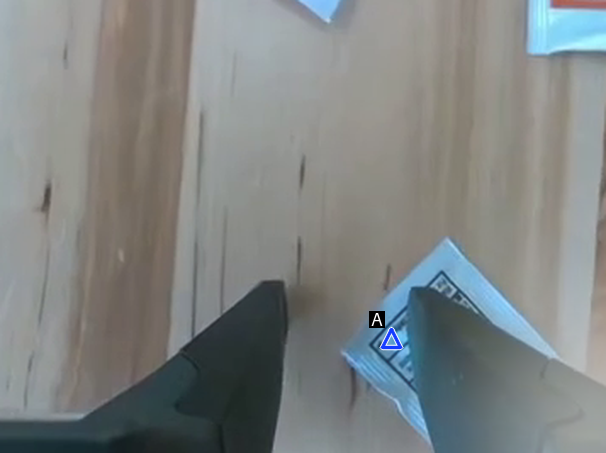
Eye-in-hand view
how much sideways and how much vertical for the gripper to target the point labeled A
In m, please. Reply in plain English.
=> Needs 0.008 m to the right and 0.008 m down to point at the point labeled A.
